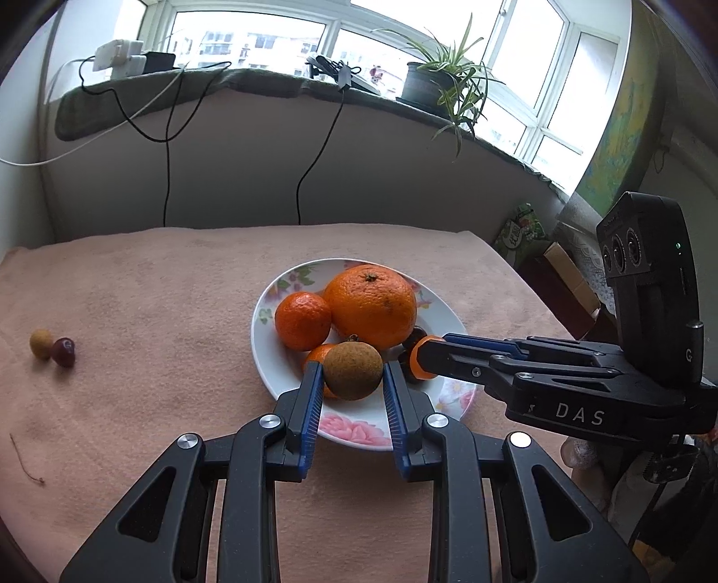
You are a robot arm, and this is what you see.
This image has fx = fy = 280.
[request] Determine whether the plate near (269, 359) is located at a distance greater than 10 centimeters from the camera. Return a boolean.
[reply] true
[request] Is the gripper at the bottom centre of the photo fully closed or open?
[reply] It is partly open, with its jaws held apart by a round brown object between them.
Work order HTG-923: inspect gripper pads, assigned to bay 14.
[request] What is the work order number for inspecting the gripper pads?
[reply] The work order number is HTG-923.
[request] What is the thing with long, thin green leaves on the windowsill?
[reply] It is a potted plant.
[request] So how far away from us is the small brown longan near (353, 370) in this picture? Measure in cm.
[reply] 10.8 centimeters
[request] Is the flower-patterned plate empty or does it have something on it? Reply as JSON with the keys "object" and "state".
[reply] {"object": "plate", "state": "has fruit on it"}
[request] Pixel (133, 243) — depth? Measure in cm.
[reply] 23.1 centimeters
